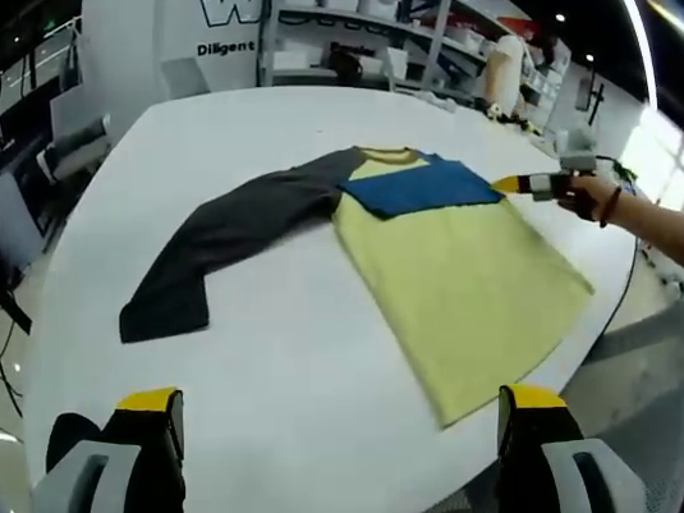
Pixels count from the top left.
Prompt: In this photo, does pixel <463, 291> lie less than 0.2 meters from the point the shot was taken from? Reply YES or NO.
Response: NO.

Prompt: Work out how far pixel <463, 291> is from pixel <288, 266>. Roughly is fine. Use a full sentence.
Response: The real-world distance between pixel <463, 291> and pixel <288, 266> is approximately 0.18 meters.

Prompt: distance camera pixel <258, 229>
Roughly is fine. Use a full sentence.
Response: From the lens, pixel <258, 229> is about 0.28 meters away.

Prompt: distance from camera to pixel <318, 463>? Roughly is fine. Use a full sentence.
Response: From the viewpoint of this photo, pixel <318, 463> is 0.14 meters away.

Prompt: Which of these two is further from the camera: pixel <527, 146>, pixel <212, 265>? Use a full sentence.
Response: For pixel <527, 146> versus pixel <212, 265>, the deeper object is pixel <527, 146>.

